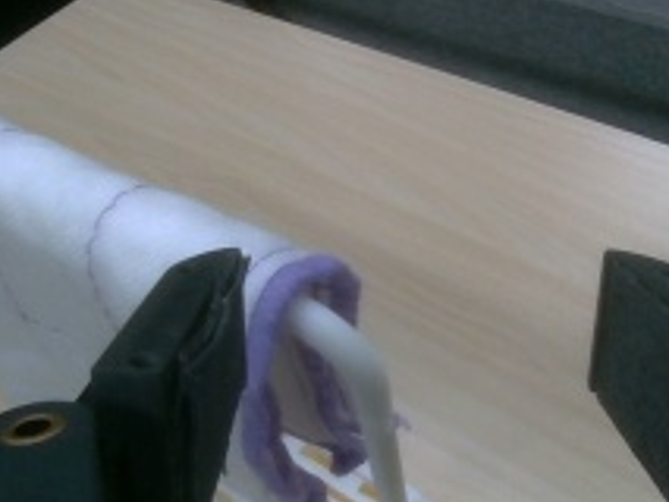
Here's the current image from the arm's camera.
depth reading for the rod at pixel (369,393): 13 centimeters
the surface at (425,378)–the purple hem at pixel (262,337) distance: 22 centimeters
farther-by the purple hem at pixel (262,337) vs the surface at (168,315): 3 centimeters
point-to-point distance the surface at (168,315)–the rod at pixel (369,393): 6 centimeters
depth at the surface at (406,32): 154 centimeters
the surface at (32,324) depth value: 19 centimeters
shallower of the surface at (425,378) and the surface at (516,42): The surface at (425,378)
